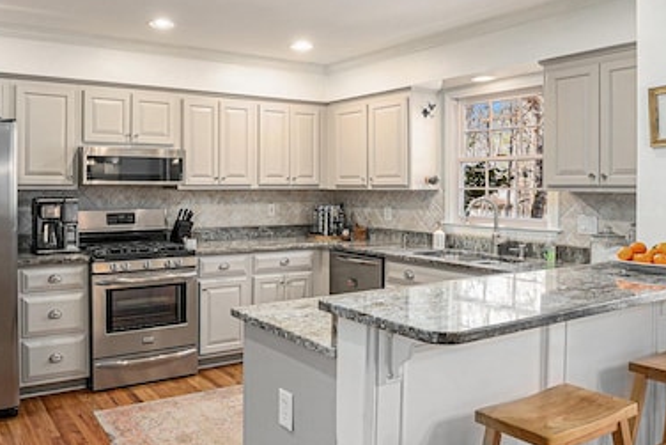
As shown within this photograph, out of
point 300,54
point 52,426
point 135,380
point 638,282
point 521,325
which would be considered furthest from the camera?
point 300,54

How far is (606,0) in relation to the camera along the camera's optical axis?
350 cm

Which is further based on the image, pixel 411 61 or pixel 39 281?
pixel 411 61

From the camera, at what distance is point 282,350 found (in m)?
2.12

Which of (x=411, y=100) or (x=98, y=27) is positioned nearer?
(x=98, y=27)

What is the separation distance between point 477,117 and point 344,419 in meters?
3.50

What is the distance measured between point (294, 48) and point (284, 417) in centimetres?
336

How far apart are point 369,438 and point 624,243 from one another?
2.63 meters

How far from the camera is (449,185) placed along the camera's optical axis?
499 cm

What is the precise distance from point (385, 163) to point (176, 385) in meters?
2.35

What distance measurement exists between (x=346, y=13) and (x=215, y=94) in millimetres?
1513

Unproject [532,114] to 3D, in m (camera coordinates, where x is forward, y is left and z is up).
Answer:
(4.49, -1.41, 0.78)

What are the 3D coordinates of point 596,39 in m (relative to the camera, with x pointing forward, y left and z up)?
(3.58, -1.47, 1.04)

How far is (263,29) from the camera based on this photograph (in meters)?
4.15

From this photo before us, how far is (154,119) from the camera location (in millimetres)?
4560

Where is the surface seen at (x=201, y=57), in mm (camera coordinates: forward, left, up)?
(4755, 1074, 1340)

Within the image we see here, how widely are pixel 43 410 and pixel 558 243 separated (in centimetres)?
350

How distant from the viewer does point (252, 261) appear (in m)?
4.79

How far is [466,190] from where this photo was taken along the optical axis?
4.95 meters

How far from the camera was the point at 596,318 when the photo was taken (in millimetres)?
2549

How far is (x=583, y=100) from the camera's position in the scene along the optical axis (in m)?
3.67

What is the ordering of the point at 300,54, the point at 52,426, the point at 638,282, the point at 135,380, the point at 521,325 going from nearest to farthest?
the point at 521,325, the point at 638,282, the point at 52,426, the point at 135,380, the point at 300,54

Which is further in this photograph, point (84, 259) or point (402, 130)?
point (402, 130)
